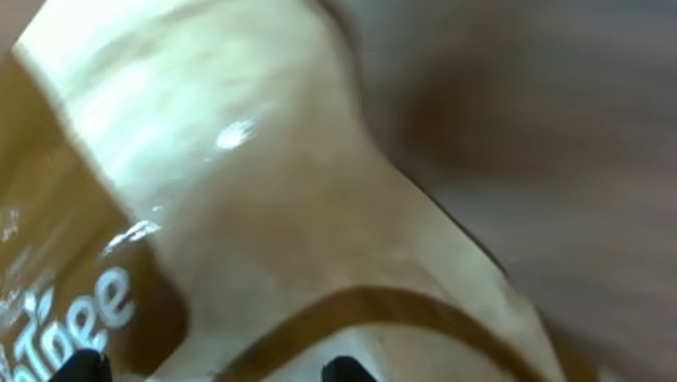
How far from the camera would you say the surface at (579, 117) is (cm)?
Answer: 11.2 cm
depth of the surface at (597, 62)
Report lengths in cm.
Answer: 10.8 cm
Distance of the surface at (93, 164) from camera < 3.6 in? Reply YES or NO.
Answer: NO
